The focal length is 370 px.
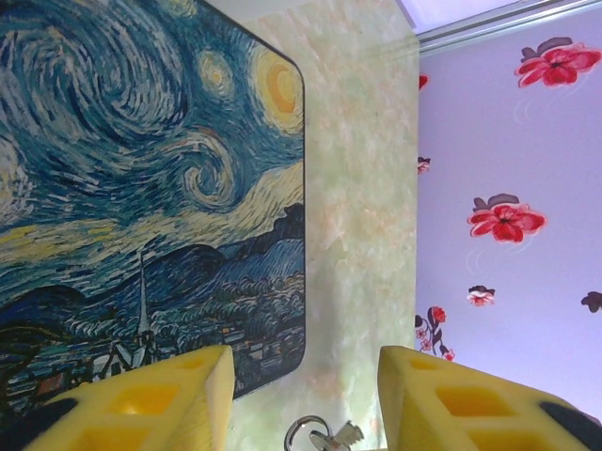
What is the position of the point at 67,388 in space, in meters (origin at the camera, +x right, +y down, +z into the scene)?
(-0.071, 0.050, 0.111)

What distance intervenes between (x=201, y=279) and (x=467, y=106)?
697 mm

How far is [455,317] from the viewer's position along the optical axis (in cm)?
67.2

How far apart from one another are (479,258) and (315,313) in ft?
1.355

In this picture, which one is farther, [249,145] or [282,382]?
[282,382]

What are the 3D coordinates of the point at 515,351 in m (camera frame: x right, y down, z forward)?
(0.361, 0.213, 0.615)

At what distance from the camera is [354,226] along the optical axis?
1.501ft

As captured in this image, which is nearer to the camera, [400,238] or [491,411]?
[491,411]

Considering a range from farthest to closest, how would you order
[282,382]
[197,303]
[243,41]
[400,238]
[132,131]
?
1. [400,238]
2. [282,382]
3. [243,41]
4. [197,303]
5. [132,131]

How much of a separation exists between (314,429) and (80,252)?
0.338 metres

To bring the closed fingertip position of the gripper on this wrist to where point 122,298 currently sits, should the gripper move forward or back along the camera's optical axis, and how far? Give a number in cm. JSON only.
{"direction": "forward", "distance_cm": 3.1}

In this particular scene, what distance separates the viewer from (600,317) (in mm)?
559

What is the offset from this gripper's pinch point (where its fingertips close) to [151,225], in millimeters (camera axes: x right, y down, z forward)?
(-56, -30, 41)

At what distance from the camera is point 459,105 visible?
0.705m

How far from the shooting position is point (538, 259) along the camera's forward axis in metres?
0.610

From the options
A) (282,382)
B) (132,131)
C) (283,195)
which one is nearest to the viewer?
(132,131)

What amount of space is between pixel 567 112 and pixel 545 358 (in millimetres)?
406

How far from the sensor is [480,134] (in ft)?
2.229

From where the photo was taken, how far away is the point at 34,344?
104 millimetres

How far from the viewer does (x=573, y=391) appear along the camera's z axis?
56.9 cm

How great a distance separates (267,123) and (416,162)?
53.1 centimetres

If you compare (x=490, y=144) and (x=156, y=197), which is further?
(x=490, y=144)

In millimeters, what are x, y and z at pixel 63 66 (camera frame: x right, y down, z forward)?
(-73, -49, 112)

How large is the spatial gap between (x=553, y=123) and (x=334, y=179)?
0.450m

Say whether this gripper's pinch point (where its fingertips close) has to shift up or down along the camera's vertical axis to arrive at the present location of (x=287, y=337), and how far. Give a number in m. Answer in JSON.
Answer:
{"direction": "down", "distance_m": 0.031}

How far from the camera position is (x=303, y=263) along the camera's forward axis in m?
0.215

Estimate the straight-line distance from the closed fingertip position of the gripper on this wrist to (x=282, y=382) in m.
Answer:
0.266
